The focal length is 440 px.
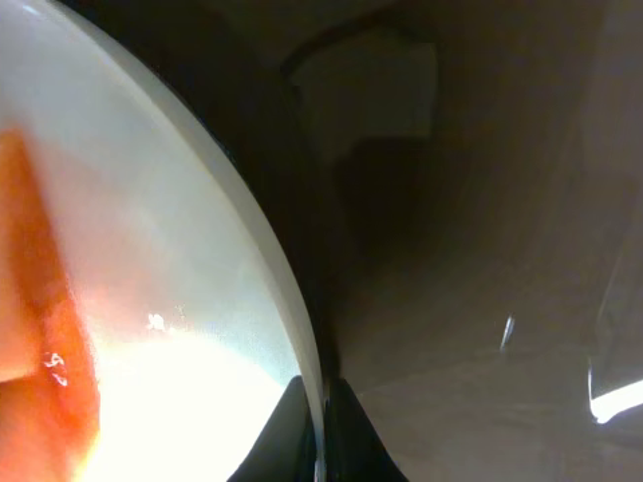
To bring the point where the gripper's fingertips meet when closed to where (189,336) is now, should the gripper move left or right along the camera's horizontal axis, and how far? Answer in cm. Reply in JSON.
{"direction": "left", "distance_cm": 3.4}

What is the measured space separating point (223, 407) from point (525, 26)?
11.2cm

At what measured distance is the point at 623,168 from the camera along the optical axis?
7.2 centimetres

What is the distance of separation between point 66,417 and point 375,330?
0.101 meters

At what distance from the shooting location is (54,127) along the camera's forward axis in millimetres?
104

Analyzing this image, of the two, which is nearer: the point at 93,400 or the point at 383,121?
the point at 383,121

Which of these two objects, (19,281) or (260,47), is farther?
(19,281)

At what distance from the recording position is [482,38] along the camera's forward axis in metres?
0.071

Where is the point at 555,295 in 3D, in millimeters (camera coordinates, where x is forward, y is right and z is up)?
(84, 45, -11)

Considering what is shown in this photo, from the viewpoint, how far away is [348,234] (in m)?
0.092

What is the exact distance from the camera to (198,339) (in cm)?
11.4

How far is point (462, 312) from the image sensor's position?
9.1cm

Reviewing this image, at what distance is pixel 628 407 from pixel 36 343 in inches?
5.78

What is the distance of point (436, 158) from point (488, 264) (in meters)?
0.023

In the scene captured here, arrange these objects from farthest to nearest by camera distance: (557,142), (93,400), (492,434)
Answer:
1. (93,400)
2. (492,434)
3. (557,142)

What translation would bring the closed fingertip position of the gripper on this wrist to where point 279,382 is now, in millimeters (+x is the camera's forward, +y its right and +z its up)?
(14, -10, -1)

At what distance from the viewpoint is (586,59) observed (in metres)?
0.068

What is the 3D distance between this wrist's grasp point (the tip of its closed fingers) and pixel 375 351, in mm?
17

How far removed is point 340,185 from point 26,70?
79 millimetres

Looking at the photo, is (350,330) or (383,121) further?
(350,330)

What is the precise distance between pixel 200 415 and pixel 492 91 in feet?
0.364

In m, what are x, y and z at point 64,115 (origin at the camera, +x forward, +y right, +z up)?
(0.101, -0.060, 0.029)

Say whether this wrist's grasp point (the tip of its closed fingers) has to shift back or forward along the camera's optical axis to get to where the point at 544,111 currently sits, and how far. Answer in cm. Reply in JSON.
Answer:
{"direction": "back", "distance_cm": 2.3}

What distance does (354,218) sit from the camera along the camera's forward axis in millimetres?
90

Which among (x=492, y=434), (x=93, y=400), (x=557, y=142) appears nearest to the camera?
(x=557, y=142)

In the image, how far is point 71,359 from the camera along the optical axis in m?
0.128

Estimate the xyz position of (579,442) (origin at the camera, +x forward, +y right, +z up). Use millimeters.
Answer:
(96, 57, -45)
